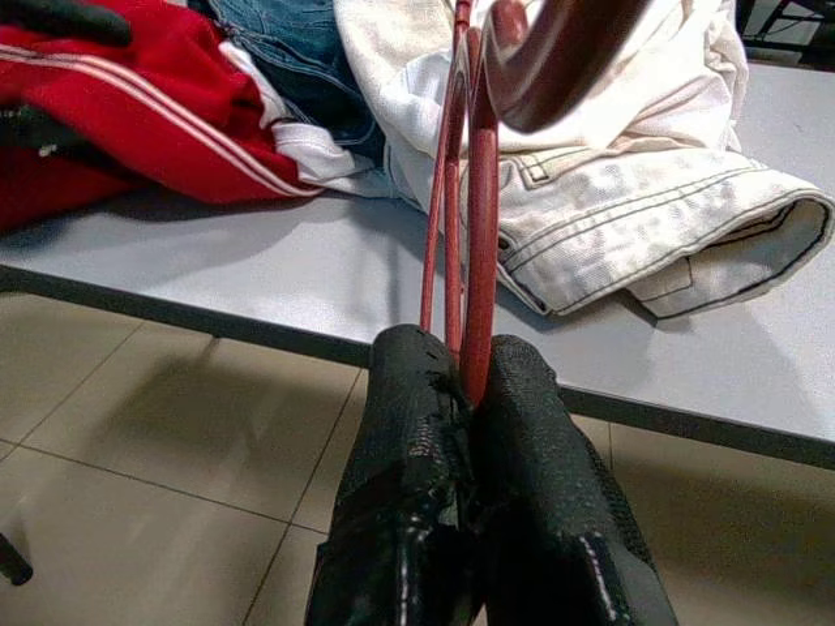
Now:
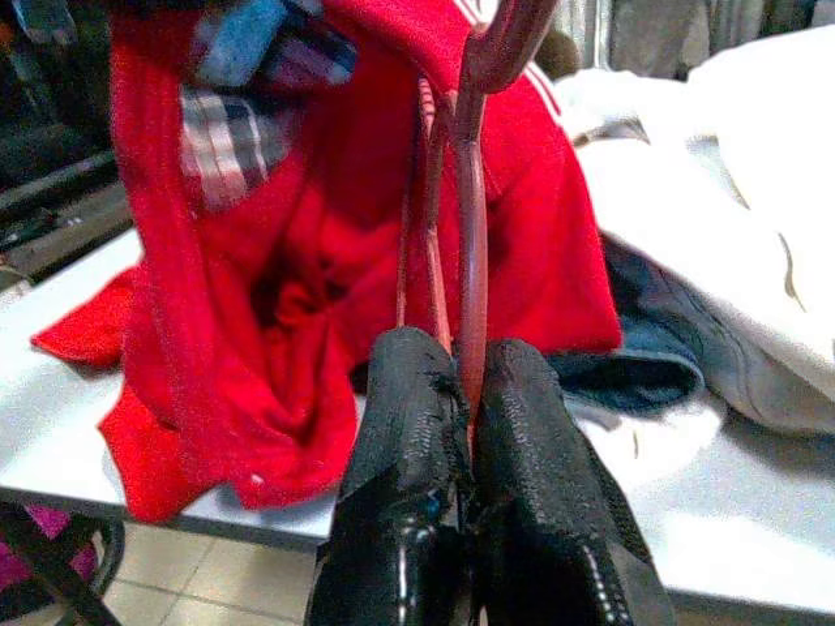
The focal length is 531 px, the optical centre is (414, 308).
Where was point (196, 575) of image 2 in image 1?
[32, 416]
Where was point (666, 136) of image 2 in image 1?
out of view
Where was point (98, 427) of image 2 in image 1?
out of view
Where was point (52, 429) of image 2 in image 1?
out of view
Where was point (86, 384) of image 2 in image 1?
out of view
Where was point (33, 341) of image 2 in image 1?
out of view
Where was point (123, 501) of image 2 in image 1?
out of view
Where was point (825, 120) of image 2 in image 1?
out of view
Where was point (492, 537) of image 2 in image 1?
on the gripper
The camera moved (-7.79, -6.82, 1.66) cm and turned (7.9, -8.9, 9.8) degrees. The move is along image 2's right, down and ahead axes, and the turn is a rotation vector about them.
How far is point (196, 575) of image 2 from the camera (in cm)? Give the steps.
Same point in image 1: (32, 416)
Lens distortion: small
With the camera's turn undone = (32, 416) rotated by (-7.9, 8.9, -9.8) degrees = (160, 536)
Disparity in y = 536 − 575 = -39 px
Pixels from centre = 536 − 308 = 228 px
Depth = (focal length × move down − pixels from centre × move ahead) ÷ disparity = (531 × (-6.82) − 228 × 1.66) ÷ (-39) = (-3621.42 − 378.48) ÷ (-39) = -3999.9 ÷ (-39) = 102.6 cm
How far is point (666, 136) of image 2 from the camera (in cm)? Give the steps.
Same point in image 1: out of view, so can't triangulate
Estimated depth ≈ 31.2 cm
